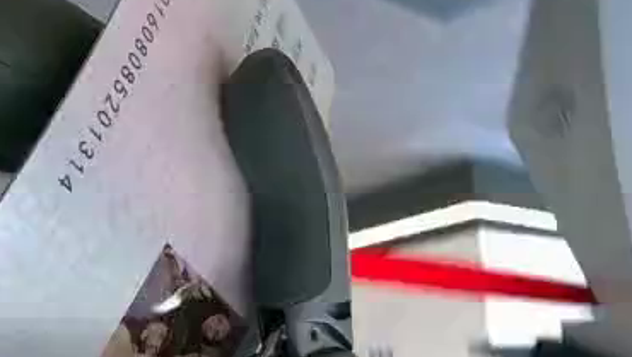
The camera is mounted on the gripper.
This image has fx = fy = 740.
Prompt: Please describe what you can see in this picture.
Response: A dark grey gripper finger rests against a pale, flat item with printed digits and a dark picture on it, while a blurry background shows a white and grey boxy shape and a bright red strip.

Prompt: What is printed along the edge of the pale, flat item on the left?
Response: A long string of dark digits runs along its edge.

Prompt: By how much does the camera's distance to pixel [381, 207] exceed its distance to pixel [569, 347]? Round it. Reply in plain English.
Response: The depth of pixel [381, 207] minus the depth of pixel [569, 347] comes out to 8 feet.

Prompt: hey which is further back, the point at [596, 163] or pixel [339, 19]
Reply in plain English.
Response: Comparing how far the point at [596, 163] and pixel [339, 19] are from the camera, the farther is pixel [339, 19].

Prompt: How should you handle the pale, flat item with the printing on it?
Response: Grip it gently, without bending it.

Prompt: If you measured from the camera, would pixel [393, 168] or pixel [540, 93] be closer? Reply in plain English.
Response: When pixel [393, 168] and pixel [540, 93] are compared by distance to the camera, the closer is pixel [540, 93].

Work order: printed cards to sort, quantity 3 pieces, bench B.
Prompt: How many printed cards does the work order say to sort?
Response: 3 pieces

